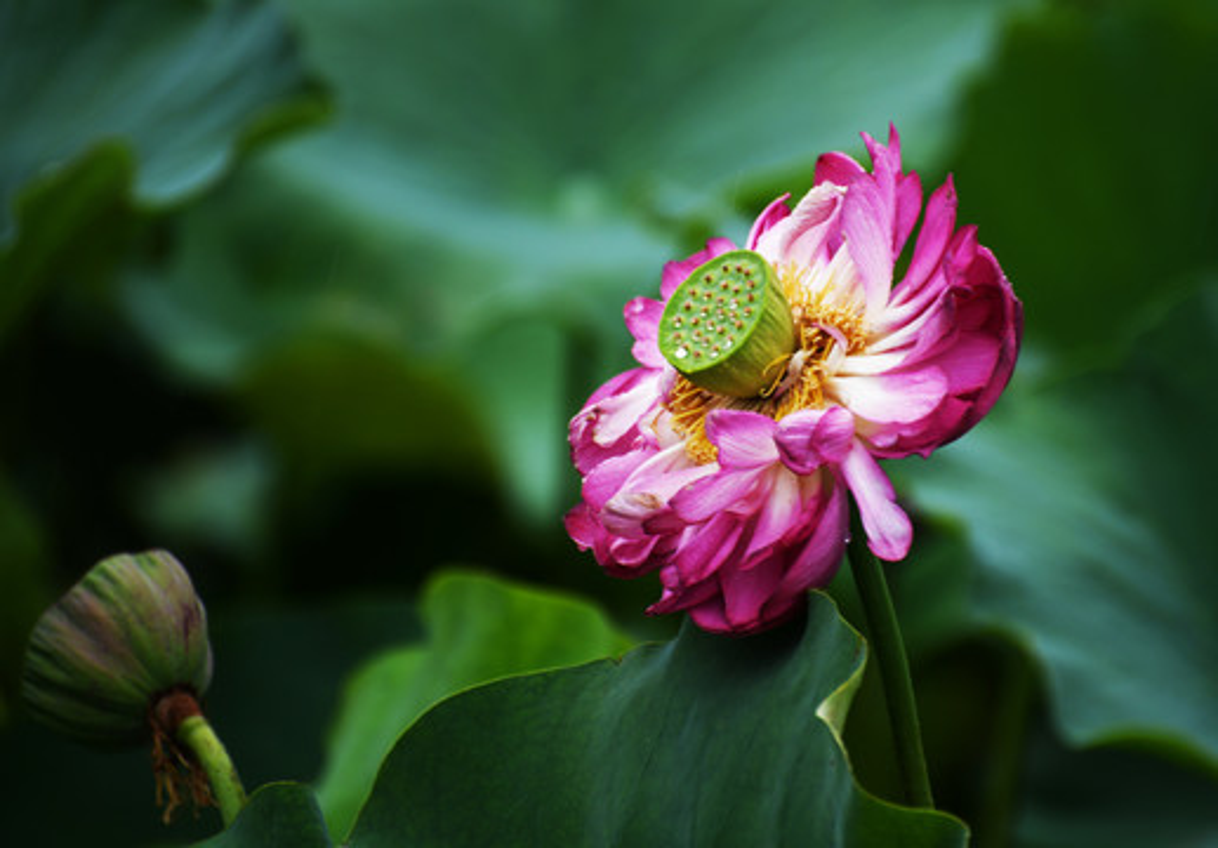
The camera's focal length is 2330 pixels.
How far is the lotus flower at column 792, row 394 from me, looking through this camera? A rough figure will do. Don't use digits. Eighty-one centimetres
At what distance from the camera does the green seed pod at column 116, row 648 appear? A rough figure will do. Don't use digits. Eighty-seven centimetres
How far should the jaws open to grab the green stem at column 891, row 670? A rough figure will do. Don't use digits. One centimetre
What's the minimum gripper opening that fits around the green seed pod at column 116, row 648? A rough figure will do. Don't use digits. Eight centimetres
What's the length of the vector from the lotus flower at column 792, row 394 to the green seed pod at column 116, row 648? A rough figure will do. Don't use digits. Twenty-seven centimetres
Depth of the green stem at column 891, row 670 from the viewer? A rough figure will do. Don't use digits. Eighty centimetres
